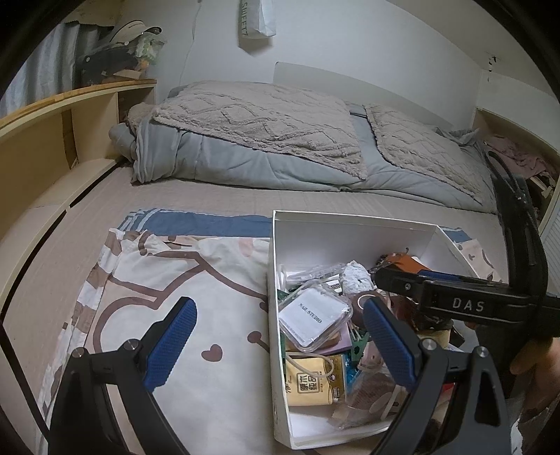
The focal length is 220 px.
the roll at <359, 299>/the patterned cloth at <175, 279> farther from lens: The patterned cloth.
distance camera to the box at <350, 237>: 12.5 inches.
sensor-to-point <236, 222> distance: 16.2 inches.
